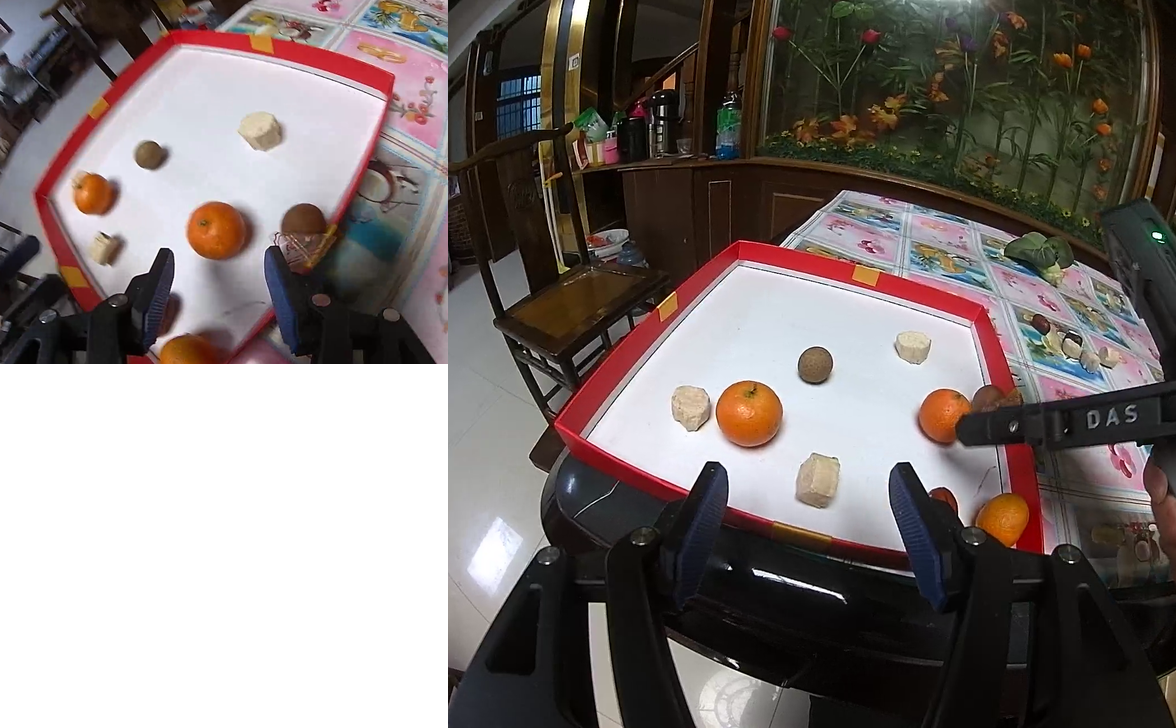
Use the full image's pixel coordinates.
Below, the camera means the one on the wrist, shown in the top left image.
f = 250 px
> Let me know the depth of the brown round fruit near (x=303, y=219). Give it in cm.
Maybe 11.9 cm.
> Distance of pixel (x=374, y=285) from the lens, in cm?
I'd estimate 10.7 cm.
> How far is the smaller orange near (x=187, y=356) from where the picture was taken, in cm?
Looks like 9.8 cm.
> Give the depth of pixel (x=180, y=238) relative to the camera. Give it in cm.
Estimated at 16.0 cm.
